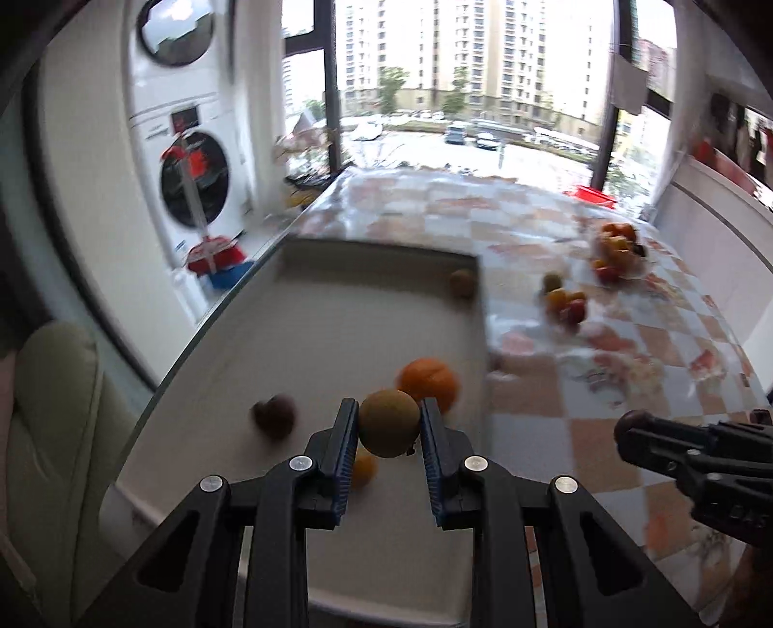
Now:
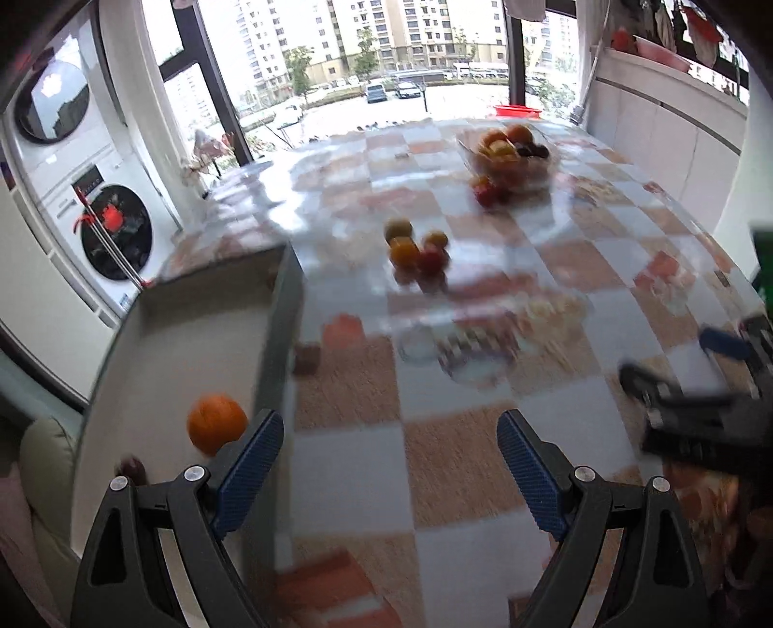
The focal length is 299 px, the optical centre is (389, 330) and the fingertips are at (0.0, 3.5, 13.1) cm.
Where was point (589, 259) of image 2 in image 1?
[665, 341]
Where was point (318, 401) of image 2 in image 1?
[508, 391]
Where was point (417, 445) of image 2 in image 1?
[577, 435]
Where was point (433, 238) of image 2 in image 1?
[580, 295]
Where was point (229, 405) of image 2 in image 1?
[455, 373]
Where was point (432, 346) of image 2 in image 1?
[580, 371]
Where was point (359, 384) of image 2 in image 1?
[535, 386]
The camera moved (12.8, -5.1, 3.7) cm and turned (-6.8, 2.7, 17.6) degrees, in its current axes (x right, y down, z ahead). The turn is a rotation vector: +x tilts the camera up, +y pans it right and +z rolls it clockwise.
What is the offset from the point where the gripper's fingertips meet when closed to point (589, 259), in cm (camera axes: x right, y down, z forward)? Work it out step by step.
In image 1: (665, 341)
Lens distortion: too large to triangulate
Estimated depth ≈ 21.4 cm
Right of the camera ≈ 17.5 cm
Down from the camera ≈ -6.2 cm
From the fingertips = (right, down, depth) - fingertips = (17.5, -6.2, 21.4) - (0.0, 3.5, 13.1) = (17.5, -9.7, 8.3) cm
Between the fingers? no
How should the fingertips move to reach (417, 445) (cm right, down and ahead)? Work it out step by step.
In image 1: (577, 435)
Lens distortion: too large to triangulate
Estimated depth ≈ 15.4 cm
Right of the camera ≈ 1.5 cm
Down from the camera ≈ 6.3 cm
From the fingertips = (right, down, depth) - fingertips = (1.5, 6.3, 15.4) - (0.0, 3.5, 13.1) = (1.5, 2.8, 2.3) cm
Between the fingers? no
